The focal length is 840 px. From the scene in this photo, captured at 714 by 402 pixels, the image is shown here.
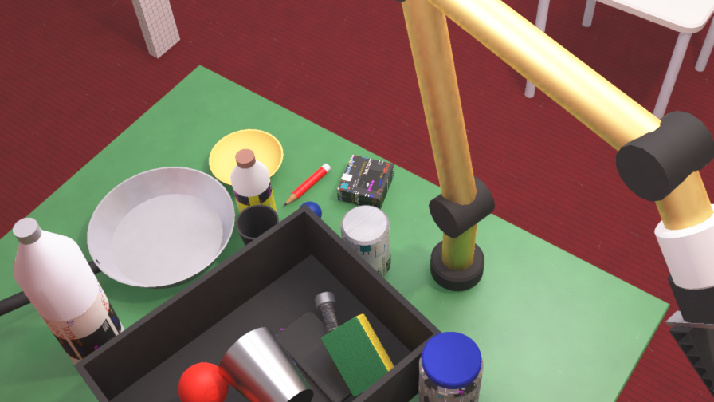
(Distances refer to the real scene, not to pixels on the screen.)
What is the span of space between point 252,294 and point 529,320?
0.43m

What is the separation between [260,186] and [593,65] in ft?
5.31

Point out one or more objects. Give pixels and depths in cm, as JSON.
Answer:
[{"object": "sponge", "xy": [357, 354], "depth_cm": 117.2}, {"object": "bolt", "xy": [327, 309], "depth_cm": 126.4}, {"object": "pan", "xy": [156, 230], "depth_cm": 140.4}, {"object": "cup", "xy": [264, 369], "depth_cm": 107.4}]

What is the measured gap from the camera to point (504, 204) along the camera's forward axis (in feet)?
7.55

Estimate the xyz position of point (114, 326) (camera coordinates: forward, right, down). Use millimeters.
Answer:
(1221, -353, 183)

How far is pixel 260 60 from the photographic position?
2.70 metres

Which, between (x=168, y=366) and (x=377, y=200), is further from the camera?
(x=377, y=200)

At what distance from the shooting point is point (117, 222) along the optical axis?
1414mm

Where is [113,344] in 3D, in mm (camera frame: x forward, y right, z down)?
(1145, -332, 195)

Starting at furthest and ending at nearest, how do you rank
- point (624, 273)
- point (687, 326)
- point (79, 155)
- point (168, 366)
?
point (79, 155) → point (624, 273) → point (168, 366) → point (687, 326)

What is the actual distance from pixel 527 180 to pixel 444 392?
4.478ft

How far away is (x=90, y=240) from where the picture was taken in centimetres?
134.9

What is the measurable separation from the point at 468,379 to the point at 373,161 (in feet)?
1.61

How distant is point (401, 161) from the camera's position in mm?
2412

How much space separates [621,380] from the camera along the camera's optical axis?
47.38 inches

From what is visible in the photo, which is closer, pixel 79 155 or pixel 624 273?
pixel 624 273

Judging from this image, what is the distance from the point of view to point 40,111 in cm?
261.1

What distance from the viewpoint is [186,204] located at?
56.43 inches
